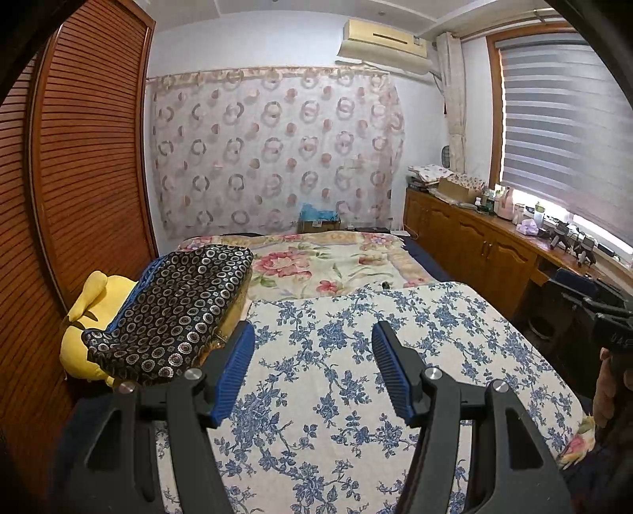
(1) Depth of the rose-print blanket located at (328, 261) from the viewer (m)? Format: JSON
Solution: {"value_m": 1.17}
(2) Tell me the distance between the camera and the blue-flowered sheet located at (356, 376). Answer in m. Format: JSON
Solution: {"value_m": 0.28}
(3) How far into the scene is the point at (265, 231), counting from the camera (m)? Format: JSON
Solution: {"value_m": 2.11}
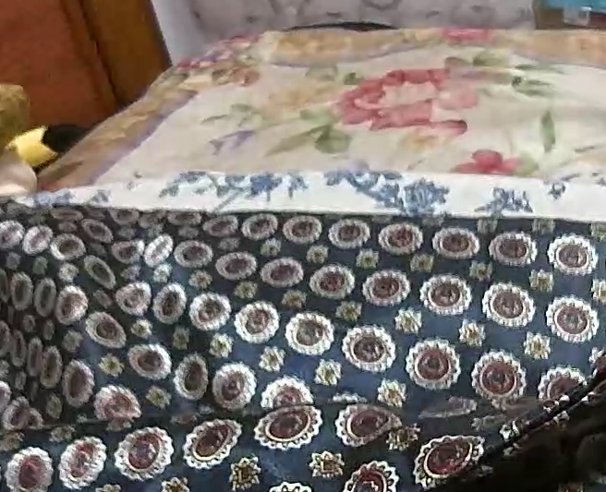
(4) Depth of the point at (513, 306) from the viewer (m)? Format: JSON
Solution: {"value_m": 0.15}
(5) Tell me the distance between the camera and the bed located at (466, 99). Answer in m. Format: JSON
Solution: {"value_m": 0.89}
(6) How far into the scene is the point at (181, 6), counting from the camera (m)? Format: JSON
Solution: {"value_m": 2.09}
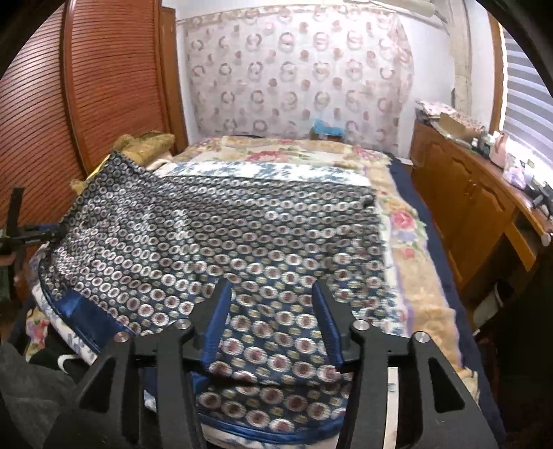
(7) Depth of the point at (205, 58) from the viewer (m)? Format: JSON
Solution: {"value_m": 1.57}
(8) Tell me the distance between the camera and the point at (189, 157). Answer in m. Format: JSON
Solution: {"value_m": 1.15}
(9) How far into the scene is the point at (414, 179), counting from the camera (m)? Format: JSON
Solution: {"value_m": 1.65}
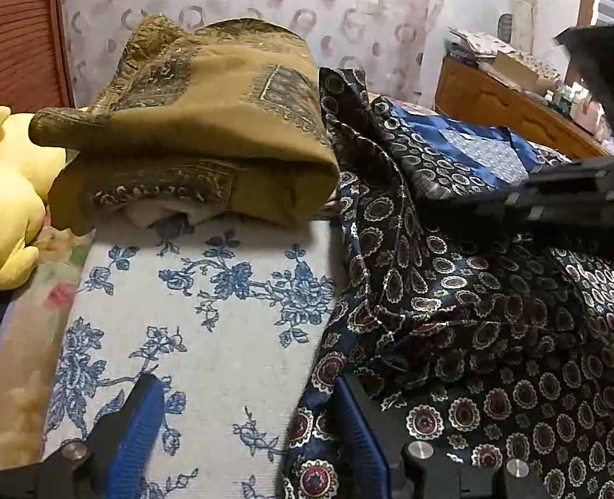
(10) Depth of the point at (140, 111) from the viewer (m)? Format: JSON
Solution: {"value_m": 0.16}
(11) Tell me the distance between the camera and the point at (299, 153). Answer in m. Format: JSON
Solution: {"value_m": 0.17}
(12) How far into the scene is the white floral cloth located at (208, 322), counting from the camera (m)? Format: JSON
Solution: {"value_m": 0.14}
